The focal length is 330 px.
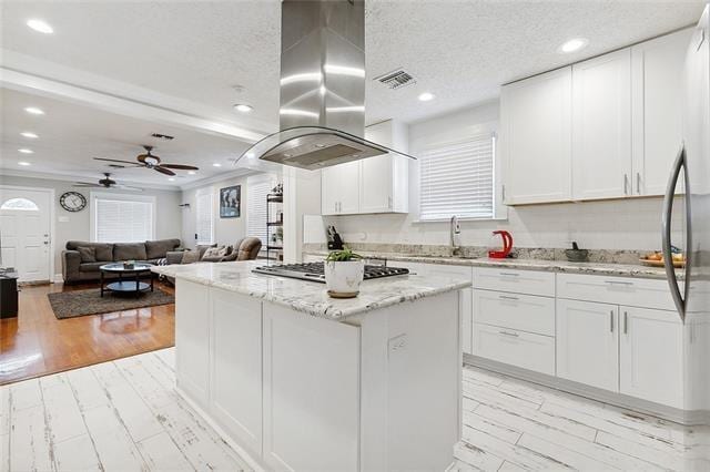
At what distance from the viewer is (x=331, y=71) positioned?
1.79 metres

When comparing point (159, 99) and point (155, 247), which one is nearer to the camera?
point (159, 99)

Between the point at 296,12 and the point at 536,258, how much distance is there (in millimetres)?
2794

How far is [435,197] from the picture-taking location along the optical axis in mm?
3865

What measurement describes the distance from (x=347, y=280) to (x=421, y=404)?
681 millimetres

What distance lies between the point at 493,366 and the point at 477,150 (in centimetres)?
216

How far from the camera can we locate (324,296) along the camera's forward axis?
4.25 ft

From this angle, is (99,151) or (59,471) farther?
(99,151)

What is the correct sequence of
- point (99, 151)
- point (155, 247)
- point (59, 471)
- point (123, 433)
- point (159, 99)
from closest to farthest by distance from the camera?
point (59, 471) < point (123, 433) < point (159, 99) < point (99, 151) < point (155, 247)

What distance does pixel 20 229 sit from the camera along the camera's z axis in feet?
23.7

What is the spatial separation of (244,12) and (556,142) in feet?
8.32

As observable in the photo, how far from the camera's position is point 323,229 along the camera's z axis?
15.8 ft

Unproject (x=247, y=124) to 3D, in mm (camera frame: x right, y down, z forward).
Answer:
(-1334, -1389, 4129)

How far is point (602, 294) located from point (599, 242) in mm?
713

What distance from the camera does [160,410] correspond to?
2.21 meters

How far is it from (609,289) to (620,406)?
0.80 metres

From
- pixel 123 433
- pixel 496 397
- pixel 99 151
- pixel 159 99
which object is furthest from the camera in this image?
pixel 99 151

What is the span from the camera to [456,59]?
103 inches

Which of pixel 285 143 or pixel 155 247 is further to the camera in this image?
pixel 155 247

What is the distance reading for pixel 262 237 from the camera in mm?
6781

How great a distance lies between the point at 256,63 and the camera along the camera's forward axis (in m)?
2.71

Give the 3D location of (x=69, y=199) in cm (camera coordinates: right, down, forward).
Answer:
(-679, -86, 787)

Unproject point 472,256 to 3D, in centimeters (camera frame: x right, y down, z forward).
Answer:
(124, 22, 351)
